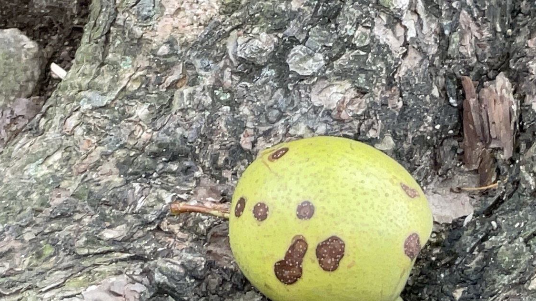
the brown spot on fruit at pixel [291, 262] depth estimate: 234mm.
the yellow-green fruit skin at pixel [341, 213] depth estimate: 230mm.
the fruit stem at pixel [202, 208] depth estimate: 255mm.
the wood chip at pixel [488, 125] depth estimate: 270mm.
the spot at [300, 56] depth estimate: 275mm.
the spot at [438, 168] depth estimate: 278mm.
